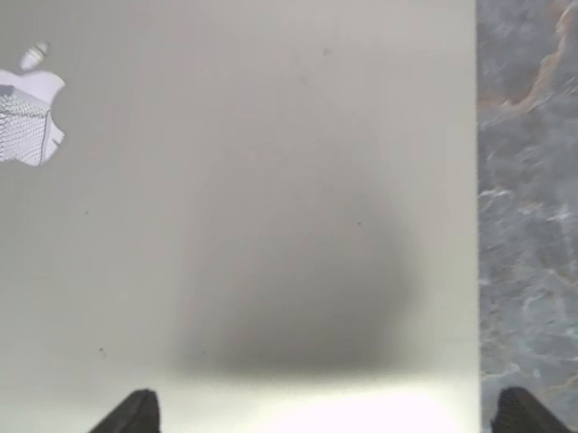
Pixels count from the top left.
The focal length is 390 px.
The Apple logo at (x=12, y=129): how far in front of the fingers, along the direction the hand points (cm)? 5.9
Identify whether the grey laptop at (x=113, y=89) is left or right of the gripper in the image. left
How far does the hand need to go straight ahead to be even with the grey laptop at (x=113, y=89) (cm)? 6.9
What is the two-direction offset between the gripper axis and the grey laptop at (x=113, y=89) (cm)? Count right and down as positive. -6.8, -5.6
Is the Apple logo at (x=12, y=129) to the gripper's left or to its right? left
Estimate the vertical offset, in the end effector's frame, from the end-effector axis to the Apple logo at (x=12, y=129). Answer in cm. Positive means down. -4.7
